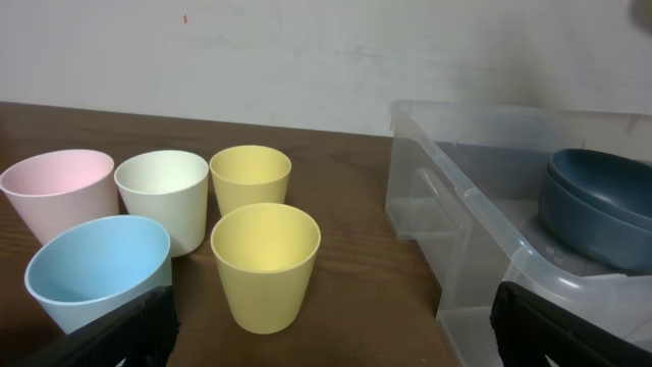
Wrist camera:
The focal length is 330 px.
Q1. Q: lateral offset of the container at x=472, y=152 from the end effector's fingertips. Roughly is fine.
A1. The left/right gap between the gripper fingers and the container at x=472, y=152 measures 178 millimetres right.

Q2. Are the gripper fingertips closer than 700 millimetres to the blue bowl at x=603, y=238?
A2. yes

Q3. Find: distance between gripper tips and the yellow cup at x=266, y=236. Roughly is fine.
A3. The yellow cup at x=266, y=236 is located 184 millimetres from the end effector's fingertips.

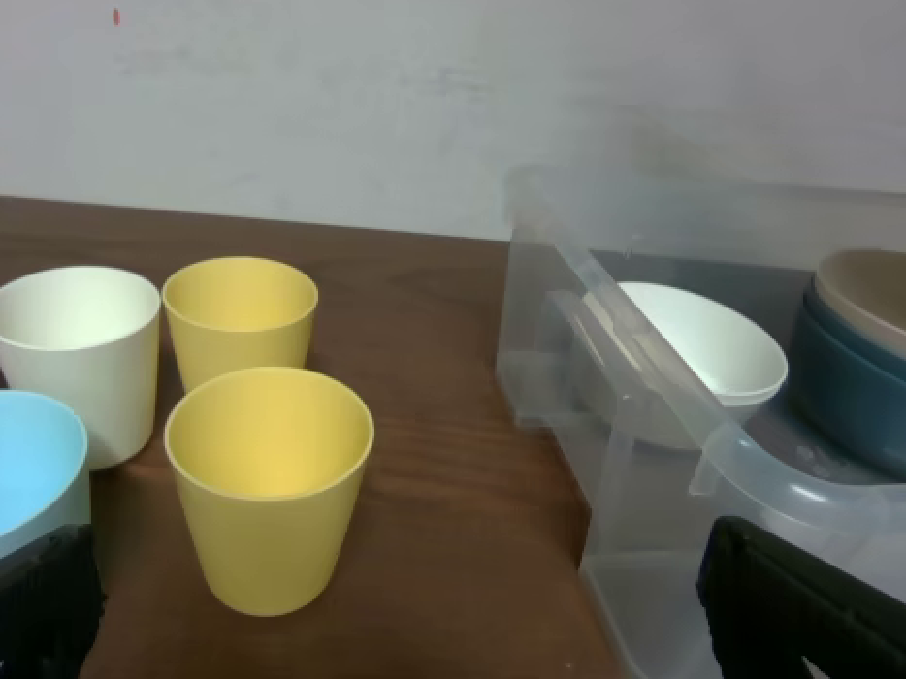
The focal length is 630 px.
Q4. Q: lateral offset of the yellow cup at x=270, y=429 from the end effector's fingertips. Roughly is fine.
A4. The left/right gap between the gripper fingers and the yellow cup at x=270, y=429 measures 51 millimetres left.

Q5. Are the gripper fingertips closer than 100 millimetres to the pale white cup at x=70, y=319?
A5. no

